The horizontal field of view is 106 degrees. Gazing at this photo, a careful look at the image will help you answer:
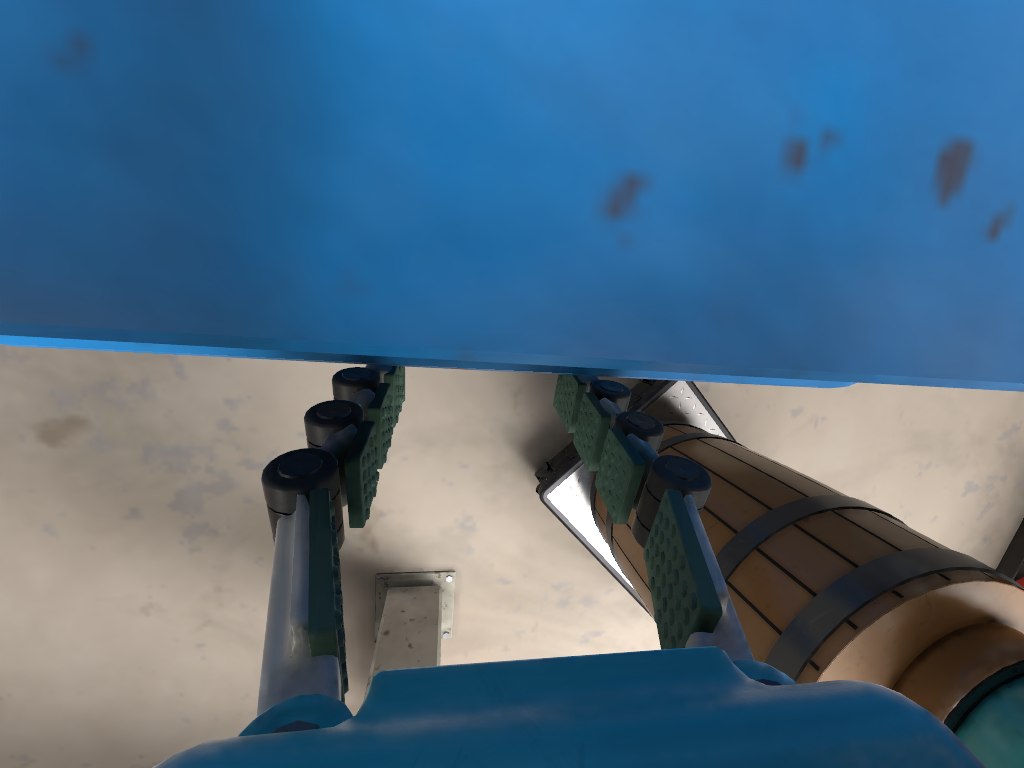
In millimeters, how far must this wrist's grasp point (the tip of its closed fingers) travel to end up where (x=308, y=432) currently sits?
65

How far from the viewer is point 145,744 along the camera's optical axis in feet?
3.521

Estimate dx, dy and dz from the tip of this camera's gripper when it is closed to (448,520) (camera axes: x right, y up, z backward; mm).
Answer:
(-168, -378, -940)

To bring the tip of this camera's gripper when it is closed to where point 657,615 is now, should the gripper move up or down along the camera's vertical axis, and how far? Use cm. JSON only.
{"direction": "down", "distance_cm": 4.4}

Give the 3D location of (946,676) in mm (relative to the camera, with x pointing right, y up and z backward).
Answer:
(425, -286, -379)

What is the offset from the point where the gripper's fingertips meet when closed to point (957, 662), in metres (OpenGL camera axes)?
(0.448, -0.268, -0.232)

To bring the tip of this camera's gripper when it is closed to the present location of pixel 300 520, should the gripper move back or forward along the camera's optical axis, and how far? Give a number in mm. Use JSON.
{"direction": "back", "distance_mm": 77}

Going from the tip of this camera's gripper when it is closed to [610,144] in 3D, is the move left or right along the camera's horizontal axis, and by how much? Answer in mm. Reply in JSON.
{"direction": "right", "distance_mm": 25}

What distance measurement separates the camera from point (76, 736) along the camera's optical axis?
40.89 inches

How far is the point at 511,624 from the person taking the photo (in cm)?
118.5

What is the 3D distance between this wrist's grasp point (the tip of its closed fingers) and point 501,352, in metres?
0.087

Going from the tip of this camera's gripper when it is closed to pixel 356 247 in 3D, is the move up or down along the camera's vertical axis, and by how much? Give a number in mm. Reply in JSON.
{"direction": "up", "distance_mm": 25}

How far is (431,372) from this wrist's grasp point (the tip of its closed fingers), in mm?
879

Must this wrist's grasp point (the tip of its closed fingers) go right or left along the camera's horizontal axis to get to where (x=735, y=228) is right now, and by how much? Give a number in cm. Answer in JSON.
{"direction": "right", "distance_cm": 4.8}

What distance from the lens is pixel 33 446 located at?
89.4cm

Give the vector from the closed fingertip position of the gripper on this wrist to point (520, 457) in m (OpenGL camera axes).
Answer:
(0.034, -0.201, -0.938)

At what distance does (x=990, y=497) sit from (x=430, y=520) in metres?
1.980

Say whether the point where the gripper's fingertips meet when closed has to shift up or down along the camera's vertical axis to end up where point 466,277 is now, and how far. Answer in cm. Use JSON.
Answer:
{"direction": "up", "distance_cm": 2.2}

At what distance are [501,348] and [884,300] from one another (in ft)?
0.238

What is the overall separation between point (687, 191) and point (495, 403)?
0.990 metres
